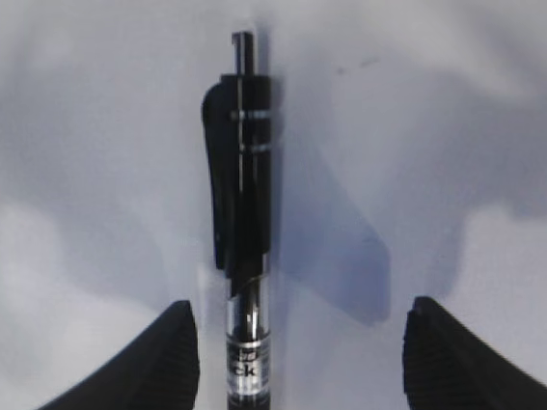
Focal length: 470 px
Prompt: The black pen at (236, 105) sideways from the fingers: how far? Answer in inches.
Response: 0.5 to the left

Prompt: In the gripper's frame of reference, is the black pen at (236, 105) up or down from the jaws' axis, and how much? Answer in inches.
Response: 2.0 up

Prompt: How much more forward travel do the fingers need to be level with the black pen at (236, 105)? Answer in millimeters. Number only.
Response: 7

